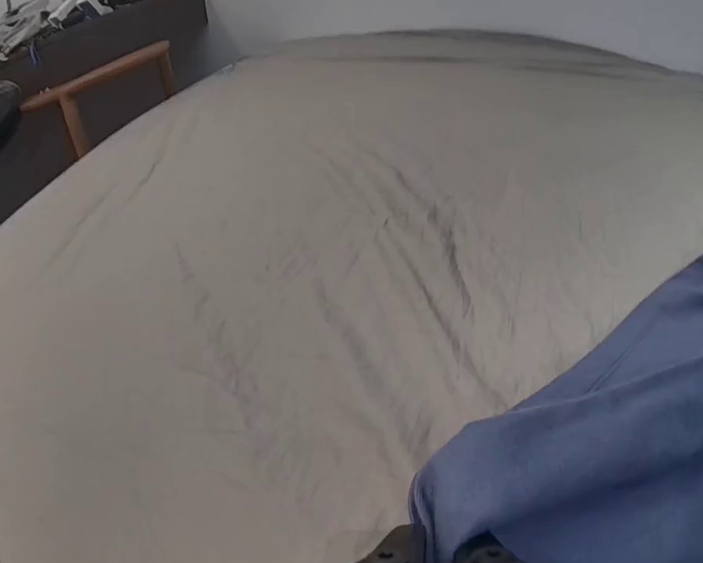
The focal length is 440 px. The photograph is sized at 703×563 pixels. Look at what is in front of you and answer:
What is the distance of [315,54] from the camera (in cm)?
106.7

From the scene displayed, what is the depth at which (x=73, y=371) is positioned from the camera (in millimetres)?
324

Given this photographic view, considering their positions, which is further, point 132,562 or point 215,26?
point 215,26

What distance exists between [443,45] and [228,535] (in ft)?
3.698

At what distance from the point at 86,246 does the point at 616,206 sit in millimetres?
595

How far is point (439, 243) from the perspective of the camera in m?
0.379

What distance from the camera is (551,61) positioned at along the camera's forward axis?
0.884m

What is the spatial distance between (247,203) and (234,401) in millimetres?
261

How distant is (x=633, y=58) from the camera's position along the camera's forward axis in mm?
972

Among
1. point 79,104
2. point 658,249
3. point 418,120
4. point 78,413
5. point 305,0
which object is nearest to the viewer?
point 78,413

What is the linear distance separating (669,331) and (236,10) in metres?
1.549

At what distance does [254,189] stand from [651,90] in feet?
2.761

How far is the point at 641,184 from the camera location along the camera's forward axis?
0.438 meters

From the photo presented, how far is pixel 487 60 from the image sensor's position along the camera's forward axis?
0.894 m

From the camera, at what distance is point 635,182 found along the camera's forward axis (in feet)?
1.450

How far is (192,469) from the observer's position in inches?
9.67

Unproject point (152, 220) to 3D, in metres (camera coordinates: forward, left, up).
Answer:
(0.488, 0.233, 0.074)

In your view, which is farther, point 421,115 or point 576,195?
point 421,115

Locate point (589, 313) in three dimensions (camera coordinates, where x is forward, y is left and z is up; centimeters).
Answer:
(29.5, -17.6, -2.1)

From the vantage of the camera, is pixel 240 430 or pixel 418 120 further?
pixel 418 120

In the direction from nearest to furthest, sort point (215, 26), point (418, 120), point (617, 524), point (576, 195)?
1. point (617, 524)
2. point (576, 195)
3. point (418, 120)
4. point (215, 26)

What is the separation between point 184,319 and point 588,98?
29.25 inches

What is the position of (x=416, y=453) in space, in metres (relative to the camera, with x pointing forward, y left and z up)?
(0.234, -0.035, -0.097)
